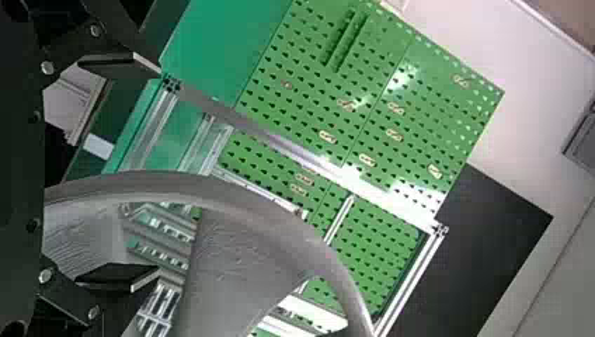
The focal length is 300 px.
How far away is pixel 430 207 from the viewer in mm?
1358

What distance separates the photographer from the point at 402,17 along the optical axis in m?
1.348

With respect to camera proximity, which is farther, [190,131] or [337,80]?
[337,80]

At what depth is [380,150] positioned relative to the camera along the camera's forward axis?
129.4 cm

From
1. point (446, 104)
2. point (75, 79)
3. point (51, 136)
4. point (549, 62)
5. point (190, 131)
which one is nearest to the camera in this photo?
point (190, 131)

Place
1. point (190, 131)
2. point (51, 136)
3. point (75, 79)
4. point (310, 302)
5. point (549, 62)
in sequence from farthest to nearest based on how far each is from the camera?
point (549, 62)
point (51, 136)
point (75, 79)
point (190, 131)
point (310, 302)

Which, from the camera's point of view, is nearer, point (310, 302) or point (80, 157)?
point (80, 157)

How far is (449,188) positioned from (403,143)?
0.308 m

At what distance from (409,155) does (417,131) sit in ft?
0.356

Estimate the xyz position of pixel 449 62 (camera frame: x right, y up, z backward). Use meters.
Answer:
(0.656, 0.463, -1.290)

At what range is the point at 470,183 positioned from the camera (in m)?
1.430

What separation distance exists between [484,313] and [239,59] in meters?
1.695

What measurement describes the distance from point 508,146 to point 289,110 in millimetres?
1129

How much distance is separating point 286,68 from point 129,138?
36.54 inches

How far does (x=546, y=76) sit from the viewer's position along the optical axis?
1.488 meters

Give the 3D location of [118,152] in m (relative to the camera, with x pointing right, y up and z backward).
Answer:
(-0.209, 0.021, -0.354)

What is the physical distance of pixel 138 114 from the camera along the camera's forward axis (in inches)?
13.96

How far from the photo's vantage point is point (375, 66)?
1250 millimetres

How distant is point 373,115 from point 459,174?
52.8cm

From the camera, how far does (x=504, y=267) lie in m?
1.522

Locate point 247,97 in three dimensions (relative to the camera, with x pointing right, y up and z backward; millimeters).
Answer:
(-193, 288, -1194)

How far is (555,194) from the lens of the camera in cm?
157.0

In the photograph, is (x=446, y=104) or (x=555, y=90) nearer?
(x=446, y=104)
